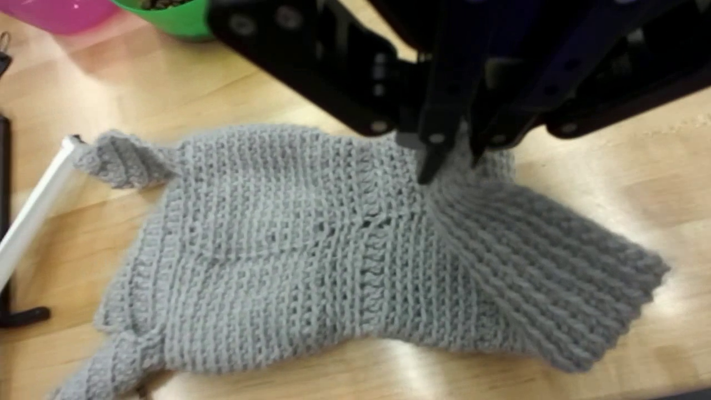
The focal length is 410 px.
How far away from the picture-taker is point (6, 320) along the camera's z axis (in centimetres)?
21.3

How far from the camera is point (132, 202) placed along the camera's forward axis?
22.0 centimetres

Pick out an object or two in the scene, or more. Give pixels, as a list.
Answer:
- grey knitted cloth (311, 250)
- wooden tabletop (627, 171)
